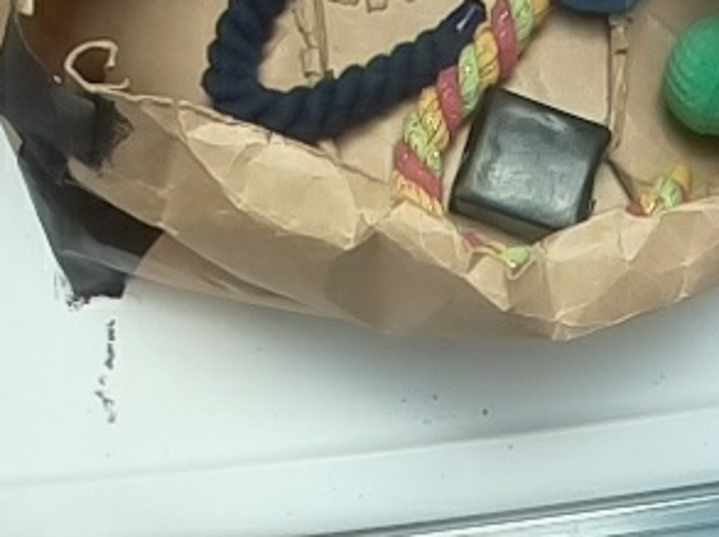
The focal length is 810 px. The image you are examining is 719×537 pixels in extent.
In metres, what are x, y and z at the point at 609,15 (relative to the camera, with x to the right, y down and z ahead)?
(0.090, -0.092, 0.292)

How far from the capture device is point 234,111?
11.07 inches

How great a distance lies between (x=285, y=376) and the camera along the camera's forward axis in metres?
0.290

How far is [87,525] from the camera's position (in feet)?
0.943

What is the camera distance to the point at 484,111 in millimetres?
279

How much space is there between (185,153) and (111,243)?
8.3cm

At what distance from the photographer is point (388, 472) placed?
0.928 ft

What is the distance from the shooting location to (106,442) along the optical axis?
0.291 m

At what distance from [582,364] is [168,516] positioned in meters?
0.157

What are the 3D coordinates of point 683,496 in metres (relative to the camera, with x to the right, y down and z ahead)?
(0.113, 0.079, 0.272)

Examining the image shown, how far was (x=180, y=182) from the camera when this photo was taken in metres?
0.185

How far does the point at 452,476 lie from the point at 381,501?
0.087 feet

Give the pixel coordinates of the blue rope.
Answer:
(244, 23)

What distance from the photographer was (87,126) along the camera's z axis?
7.06 inches

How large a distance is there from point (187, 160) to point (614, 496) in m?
0.191
